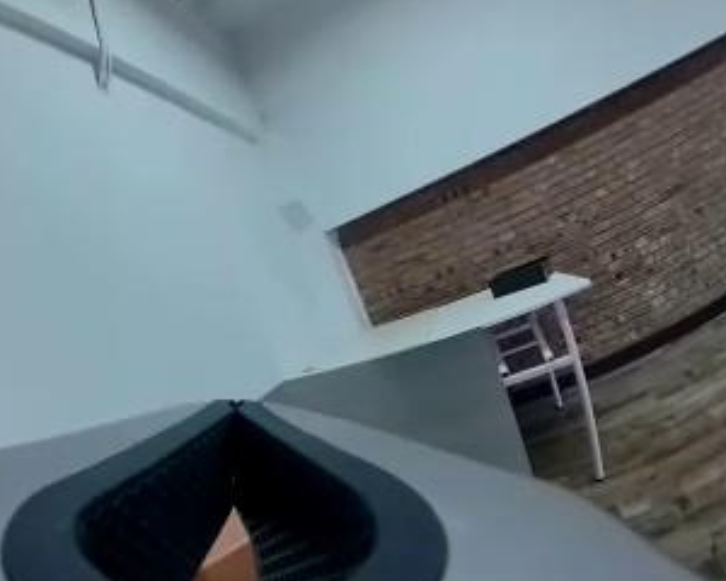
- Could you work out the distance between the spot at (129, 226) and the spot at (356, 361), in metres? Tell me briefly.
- The distance from the spot at (129, 226) to the spot at (356, 361) is 0.909 metres.
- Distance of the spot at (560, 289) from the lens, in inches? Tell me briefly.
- The distance from the camera to the spot at (560, 289) is 49.4 inches.
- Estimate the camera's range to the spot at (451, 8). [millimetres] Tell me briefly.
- From the lens, the spot at (451, 8) is about 1754 millimetres away.
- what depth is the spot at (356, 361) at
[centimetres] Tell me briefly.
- The depth of the spot at (356, 361) is 135.6 centimetres.
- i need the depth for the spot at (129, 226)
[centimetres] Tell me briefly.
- From the viewpoint of this photo, the spot at (129, 226) is 90.1 centimetres away.
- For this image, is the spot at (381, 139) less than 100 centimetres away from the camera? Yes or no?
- no
